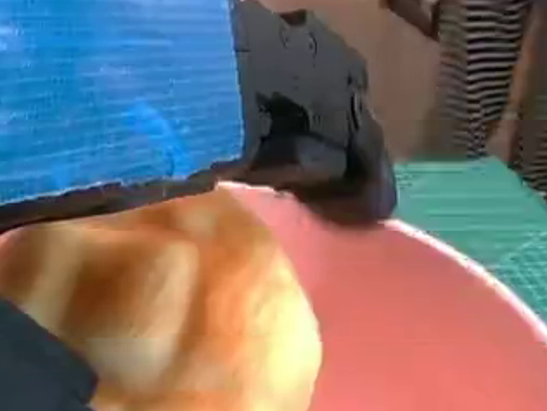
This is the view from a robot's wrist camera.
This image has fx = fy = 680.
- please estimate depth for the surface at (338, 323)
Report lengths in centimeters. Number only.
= 24.5
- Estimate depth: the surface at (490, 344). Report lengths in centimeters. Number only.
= 20.9
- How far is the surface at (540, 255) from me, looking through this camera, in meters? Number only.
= 0.405
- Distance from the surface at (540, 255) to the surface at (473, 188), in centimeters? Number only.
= 8.0
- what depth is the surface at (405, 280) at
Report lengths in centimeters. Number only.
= 23.2
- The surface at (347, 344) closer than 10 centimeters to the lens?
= No.
